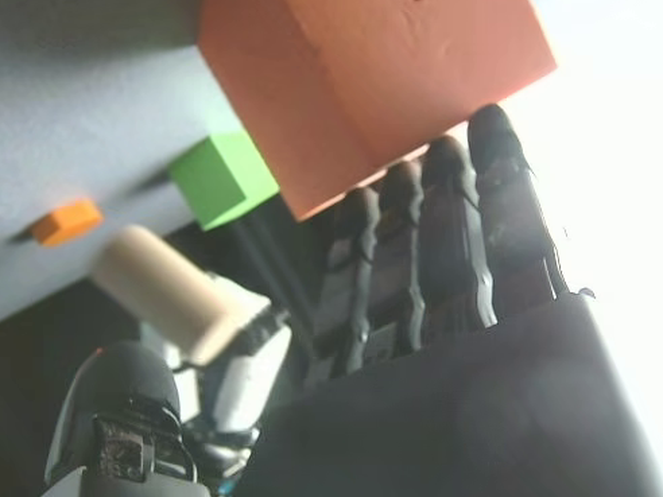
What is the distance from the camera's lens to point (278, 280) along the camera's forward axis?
3.087ft

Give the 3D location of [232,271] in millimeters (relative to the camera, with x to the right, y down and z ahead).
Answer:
(-200, 48, 919)

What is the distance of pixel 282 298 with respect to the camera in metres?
0.937

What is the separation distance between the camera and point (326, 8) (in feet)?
0.522

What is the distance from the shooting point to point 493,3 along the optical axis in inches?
7.07

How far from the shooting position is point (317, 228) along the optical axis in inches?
38.13

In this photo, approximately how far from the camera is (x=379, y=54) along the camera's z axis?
0.533 feet

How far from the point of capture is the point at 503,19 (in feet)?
0.593

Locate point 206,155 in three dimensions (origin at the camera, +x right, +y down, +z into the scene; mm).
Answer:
(-106, -79, 401)

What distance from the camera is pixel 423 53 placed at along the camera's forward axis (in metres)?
0.168

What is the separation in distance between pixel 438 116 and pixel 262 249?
2.617 feet

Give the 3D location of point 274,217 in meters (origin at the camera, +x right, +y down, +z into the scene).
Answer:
(-0.119, -0.064, 0.955)

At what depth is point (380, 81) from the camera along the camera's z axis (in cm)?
16.1
